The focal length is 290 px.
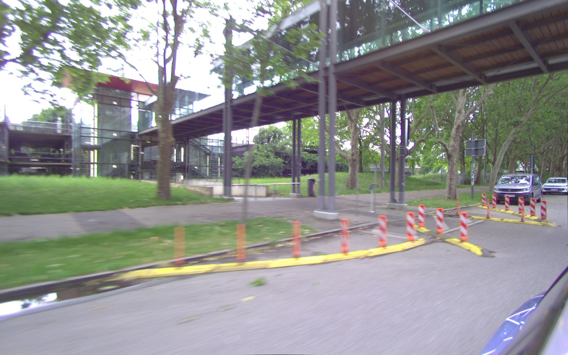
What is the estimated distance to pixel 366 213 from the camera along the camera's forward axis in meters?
11.7

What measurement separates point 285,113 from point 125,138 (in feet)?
64.1

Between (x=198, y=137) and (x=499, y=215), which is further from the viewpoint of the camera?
(x=198, y=137)

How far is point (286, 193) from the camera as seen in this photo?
20.0m

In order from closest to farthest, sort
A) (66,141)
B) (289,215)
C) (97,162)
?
1. (289,215)
2. (97,162)
3. (66,141)

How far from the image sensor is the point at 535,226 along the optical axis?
9.11m

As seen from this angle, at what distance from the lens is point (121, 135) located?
29.2 m

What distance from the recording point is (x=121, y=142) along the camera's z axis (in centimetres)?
2919

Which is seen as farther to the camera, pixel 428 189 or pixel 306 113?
pixel 428 189

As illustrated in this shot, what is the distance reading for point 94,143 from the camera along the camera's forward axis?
2963 centimetres

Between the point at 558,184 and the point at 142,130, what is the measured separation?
38861 mm

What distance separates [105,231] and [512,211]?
15483 millimetres

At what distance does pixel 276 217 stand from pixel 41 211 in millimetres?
7773

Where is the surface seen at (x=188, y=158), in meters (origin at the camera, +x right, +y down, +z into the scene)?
(-9.96, -1.64, 31.94)

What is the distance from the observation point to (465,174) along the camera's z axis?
41436 millimetres

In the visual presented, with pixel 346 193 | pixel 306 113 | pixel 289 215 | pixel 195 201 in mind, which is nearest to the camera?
pixel 289 215

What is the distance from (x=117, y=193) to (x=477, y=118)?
44.7 metres

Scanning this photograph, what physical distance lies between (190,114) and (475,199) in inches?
725

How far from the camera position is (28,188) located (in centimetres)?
1292

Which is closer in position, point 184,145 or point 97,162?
point 97,162

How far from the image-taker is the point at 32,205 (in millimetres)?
10083

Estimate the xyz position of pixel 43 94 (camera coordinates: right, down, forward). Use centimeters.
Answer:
(-1101, -357, 1366)

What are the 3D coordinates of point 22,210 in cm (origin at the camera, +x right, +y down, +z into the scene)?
(-826, 113, 941)
